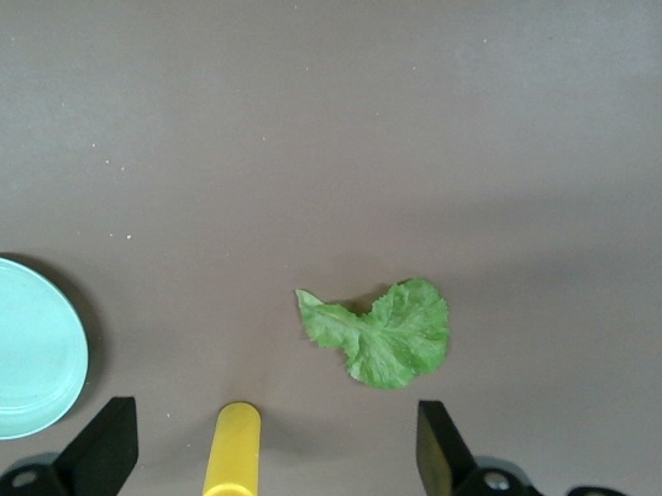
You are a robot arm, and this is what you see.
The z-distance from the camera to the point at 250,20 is 17.3 inches.
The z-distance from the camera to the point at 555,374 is 21.4 inches.
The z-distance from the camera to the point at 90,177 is 18.1 inches.
